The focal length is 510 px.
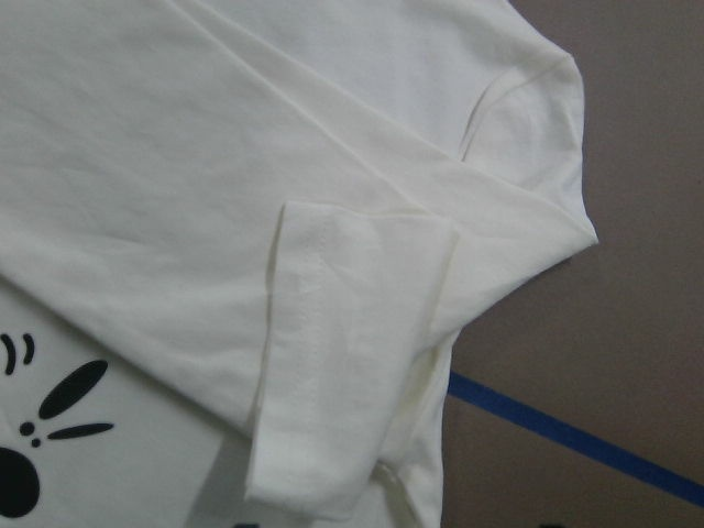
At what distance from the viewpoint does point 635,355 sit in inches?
10.02

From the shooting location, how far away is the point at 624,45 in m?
0.295

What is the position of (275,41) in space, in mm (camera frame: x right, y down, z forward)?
(-36, -104, 238)

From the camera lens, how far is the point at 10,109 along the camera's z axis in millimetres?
202

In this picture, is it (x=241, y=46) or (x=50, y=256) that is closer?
(x=50, y=256)

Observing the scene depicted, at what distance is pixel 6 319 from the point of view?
0.189 m

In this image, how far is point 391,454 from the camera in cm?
20.4

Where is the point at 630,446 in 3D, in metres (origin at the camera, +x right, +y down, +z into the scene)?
(0.133, 0.088, 0.244)

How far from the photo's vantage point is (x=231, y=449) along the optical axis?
0.652ft

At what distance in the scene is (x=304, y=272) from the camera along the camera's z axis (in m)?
0.216

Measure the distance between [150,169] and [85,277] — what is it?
0.166 feet

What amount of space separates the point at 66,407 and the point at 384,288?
13.1 cm

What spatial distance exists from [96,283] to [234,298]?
0.052 m

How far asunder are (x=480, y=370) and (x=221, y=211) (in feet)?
0.444

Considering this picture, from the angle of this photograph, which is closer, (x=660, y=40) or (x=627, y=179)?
(x=627, y=179)

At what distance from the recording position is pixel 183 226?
0.686ft

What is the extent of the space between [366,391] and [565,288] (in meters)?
0.117

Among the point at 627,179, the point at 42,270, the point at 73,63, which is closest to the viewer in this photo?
the point at 42,270

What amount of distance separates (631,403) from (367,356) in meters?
0.138

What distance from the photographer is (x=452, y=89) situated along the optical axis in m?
0.258

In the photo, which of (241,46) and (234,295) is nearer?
(234,295)

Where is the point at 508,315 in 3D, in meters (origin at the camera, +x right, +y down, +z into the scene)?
(0.074, 0.025, 0.243)

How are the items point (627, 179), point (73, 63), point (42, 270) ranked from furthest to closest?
point (627, 179)
point (73, 63)
point (42, 270)
